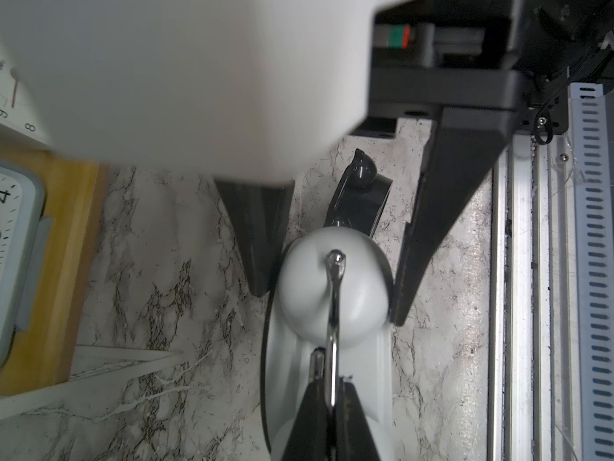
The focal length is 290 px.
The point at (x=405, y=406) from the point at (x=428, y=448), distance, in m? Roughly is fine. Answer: 0.04
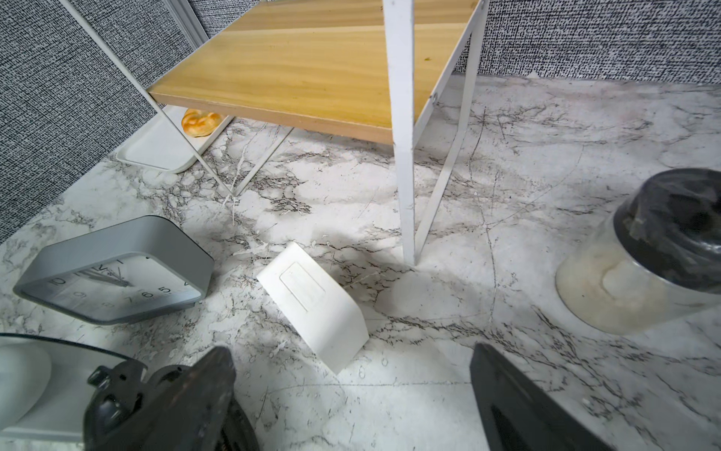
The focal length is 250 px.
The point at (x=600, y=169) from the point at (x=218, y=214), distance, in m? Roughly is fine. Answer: 0.49
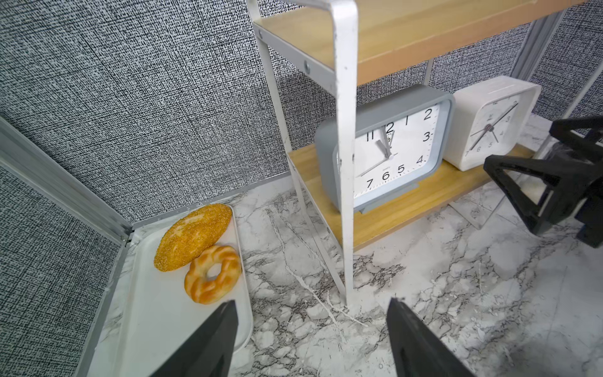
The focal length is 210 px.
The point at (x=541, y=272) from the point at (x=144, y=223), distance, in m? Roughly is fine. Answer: 0.83
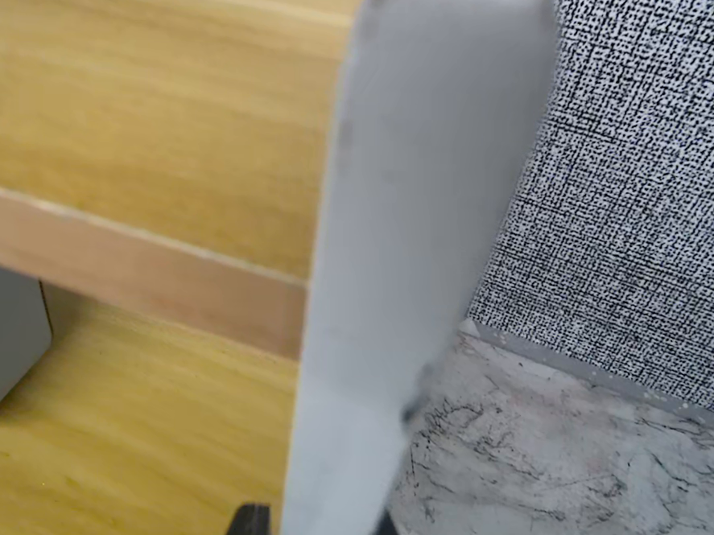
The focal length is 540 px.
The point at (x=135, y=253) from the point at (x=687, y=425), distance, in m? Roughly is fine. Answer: 0.50
